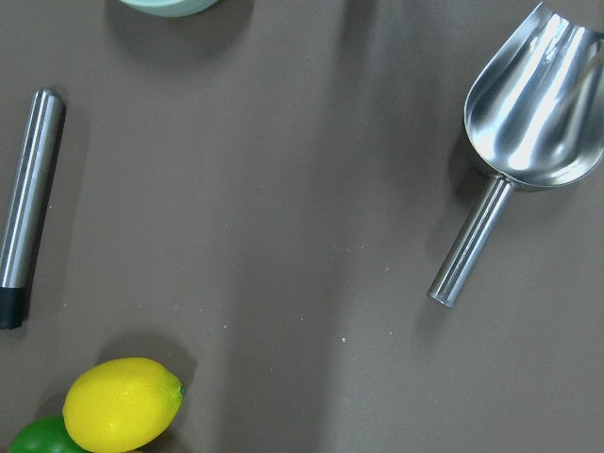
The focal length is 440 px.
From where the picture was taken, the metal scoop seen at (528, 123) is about 30.9 cm away.
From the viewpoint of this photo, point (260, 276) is 35.7 cm away.
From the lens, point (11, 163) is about 39.3 cm away.
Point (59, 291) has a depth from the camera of 38.2 cm.
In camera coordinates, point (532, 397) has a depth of 32.4 cm.
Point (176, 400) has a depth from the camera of 32.9 cm.
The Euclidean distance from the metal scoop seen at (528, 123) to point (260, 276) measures 23.2 cm.
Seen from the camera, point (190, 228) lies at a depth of 36.7 cm.
